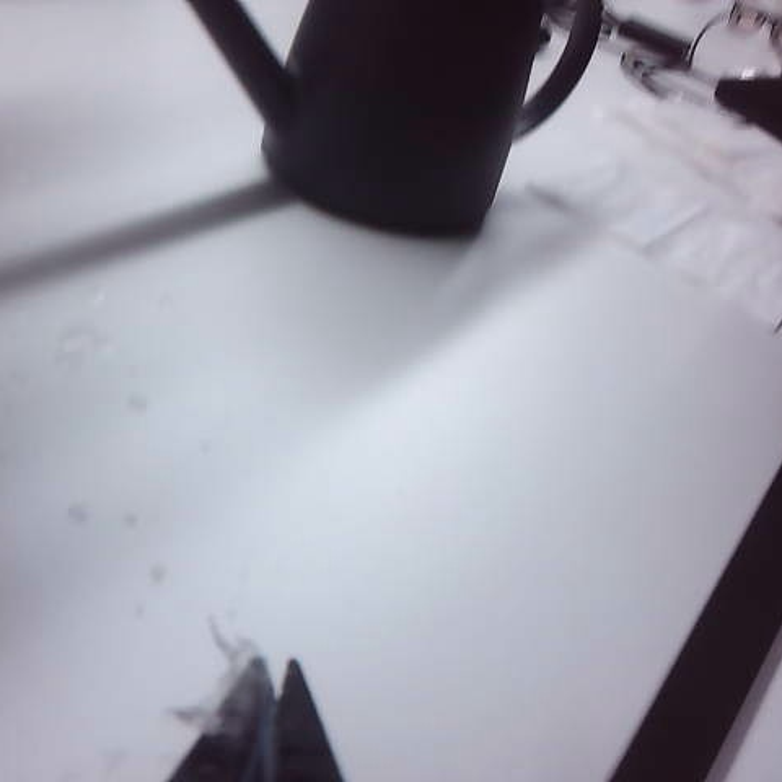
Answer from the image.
| jaw tip to the can near 403,98 distance | 13 inches. |
| jaw tip to the dark strip near 751,601 distance | 10 inches. |
